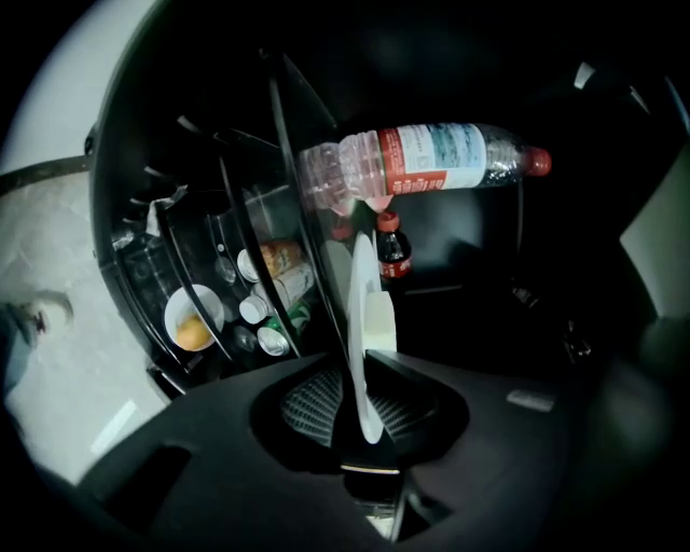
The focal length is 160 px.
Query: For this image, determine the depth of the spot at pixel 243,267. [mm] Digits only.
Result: 241
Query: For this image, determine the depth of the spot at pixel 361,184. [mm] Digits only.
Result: 134
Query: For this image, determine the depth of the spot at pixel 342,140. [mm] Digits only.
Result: 124
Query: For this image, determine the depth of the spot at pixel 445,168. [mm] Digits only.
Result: 109
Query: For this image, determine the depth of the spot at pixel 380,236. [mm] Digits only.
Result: 233
